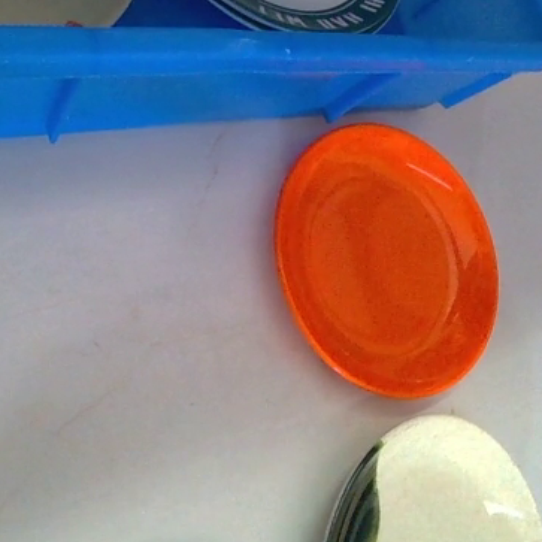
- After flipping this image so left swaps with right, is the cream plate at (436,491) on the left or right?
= left
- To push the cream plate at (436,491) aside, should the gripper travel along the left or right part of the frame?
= right
